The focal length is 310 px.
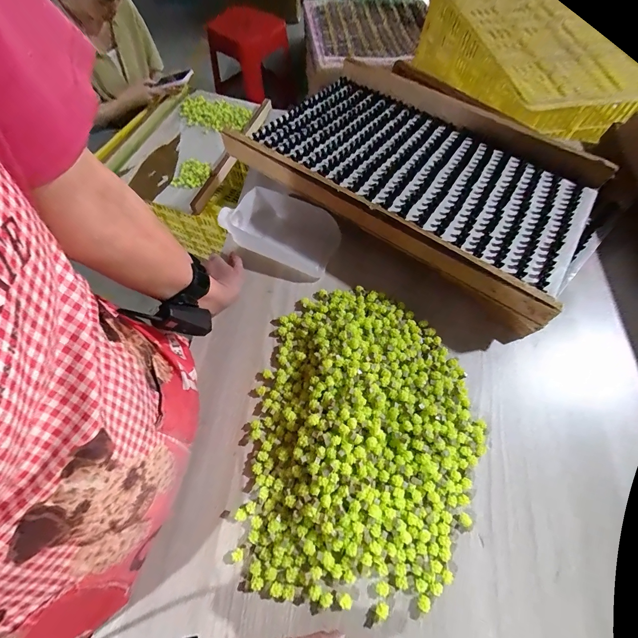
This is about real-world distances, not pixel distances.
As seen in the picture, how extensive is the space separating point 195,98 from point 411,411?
129.1 centimetres

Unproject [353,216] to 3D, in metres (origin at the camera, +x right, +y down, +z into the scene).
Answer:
(0.055, -0.164, 0.502)

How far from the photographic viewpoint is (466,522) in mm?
381

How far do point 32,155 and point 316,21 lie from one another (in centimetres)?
138.4

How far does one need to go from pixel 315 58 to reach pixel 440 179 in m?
0.923

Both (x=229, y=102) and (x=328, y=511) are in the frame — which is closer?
(x=328, y=511)

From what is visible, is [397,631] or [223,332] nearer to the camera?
[397,631]

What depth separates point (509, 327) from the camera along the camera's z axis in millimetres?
486

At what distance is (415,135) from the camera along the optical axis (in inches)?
25.32

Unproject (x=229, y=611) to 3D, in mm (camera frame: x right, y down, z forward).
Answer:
(-98, 320, 342)

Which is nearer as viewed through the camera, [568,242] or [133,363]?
[133,363]

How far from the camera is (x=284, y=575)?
35.3 centimetres

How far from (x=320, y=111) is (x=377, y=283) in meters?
0.374

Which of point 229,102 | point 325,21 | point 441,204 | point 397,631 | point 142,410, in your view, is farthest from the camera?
point 325,21

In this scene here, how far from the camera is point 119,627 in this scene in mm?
332

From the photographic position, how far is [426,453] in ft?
1.323

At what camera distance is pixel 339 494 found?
0.365 meters

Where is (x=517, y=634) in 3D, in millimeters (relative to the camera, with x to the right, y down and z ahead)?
(217, 345, 342)

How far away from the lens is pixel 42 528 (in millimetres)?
209

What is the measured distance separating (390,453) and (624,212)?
0.575 m

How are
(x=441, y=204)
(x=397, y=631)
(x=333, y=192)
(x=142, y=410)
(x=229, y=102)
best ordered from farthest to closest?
1. (x=229, y=102)
2. (x=441, y=204)
3. (x=333, y=192)
4. (x=397, y=631)
5. (x=142, y=410)

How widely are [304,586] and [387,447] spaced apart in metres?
0.177

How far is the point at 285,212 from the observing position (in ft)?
1.820
